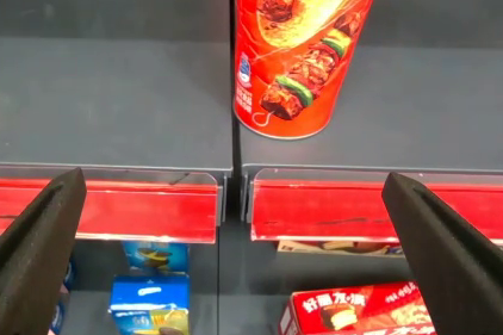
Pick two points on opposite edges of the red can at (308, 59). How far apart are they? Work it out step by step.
True span ≈ 6.2 cm
Endpoints: (235, 58), (349, 60)
Span in pixels = sqrt((349 - 235)^2 + (60 - 58)^2) = 114 px
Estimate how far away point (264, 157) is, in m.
0.23
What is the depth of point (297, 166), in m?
0.23
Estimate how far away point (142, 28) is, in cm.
32.4
